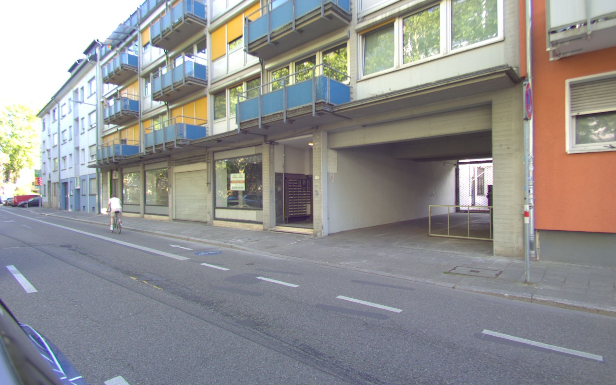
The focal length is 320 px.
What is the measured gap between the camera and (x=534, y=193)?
6.22 meters

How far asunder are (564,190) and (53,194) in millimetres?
48271

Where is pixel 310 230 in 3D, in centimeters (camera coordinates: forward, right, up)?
(1100, 24, -130)

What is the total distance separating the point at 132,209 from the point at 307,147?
1444 cm

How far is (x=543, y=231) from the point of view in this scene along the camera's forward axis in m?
6.42

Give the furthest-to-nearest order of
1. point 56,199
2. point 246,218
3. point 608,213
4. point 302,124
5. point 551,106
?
point 56,199, point 246,218, point 302,124, point 551,106, point 608,213

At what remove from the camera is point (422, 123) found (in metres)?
8.61

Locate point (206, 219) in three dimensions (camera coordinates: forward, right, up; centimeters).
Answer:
(1523, -461, -130)

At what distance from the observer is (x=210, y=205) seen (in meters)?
14.8

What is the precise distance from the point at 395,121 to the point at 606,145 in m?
4.55

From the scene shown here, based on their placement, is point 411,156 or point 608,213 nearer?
point 608,213

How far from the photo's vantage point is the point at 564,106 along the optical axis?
19.8 ft

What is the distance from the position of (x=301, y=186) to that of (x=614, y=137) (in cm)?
927

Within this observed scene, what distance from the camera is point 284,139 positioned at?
11792mm

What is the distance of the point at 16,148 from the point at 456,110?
103 m

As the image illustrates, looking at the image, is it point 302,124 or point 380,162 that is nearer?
point 302,124

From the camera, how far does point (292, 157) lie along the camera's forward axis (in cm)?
1324

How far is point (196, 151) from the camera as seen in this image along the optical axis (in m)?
15.6

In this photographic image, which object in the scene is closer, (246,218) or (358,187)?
(358,187)

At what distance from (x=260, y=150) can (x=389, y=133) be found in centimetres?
527

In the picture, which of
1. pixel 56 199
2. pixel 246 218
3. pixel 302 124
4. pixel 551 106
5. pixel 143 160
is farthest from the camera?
pixel 56 199

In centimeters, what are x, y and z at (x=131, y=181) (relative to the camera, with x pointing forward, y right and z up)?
(2339, -1258, 73)

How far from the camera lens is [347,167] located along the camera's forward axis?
37.8 feet
